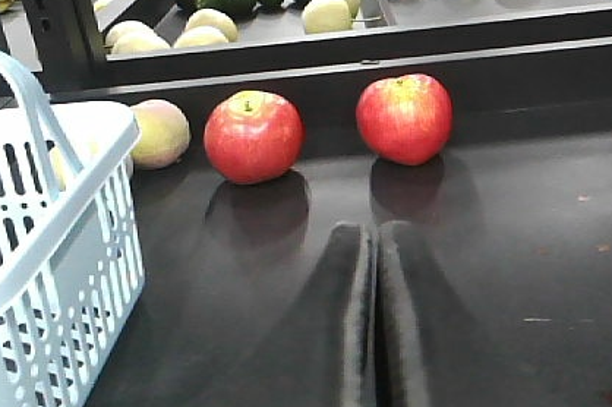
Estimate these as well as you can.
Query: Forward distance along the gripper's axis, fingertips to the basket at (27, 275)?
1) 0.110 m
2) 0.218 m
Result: 2)
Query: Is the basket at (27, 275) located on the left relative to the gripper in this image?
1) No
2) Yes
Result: 2)
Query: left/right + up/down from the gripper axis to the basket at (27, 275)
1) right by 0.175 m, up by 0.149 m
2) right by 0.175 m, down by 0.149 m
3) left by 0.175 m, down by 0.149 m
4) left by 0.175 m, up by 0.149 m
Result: 3)
